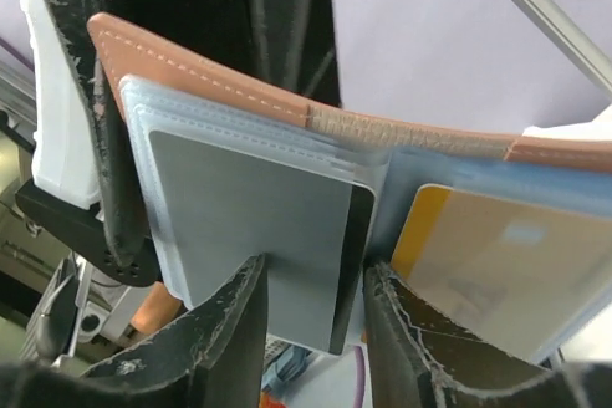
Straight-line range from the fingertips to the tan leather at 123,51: 0.072m.
